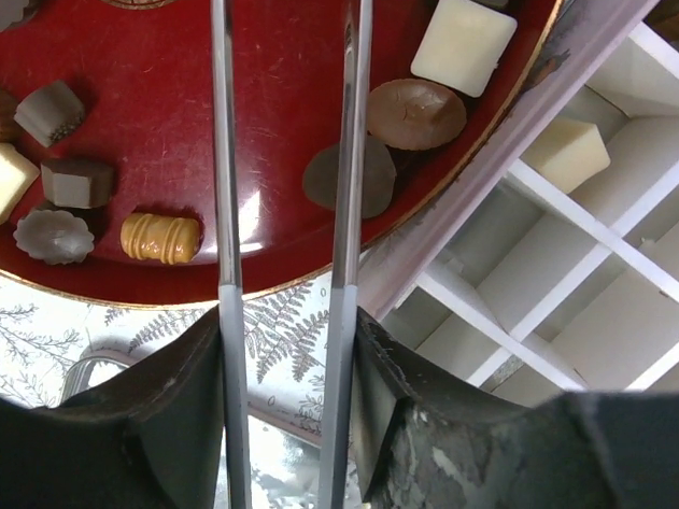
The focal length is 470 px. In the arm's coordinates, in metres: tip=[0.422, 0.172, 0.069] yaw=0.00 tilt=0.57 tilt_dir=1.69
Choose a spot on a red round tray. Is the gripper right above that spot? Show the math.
Red round tray: at (123, 46)
Spot straight below the gripper: (295, 275)
Gap right in the image: about -0.069 m
Gap up in the image: about 0.086 m
Image right, in the arm's axes = (cos(yaw), sin(yaw)) = (cos(0.00), sin(0.00)) = (1.000, 0.000)
Image up, in the arm's axes = (-sin(yaw), cos(yaw)) = (0.000, 1.000)
Move = gap right * image right + gap up * image up = -0.069 * (1.000, 0.000) + 0.086 * (0.000, 1.000) = (-0.069, 0.086) m
Goal = tip + move = (0.422, 0.172) + (-0.069, 0.086) = (0.353, 0.258) m
Distance to move = sqrt((-0.069)^2 + 0.086^2) = 0.110 m
Lined up (within 0.02 m)? 0.110 >= 0.02, so no
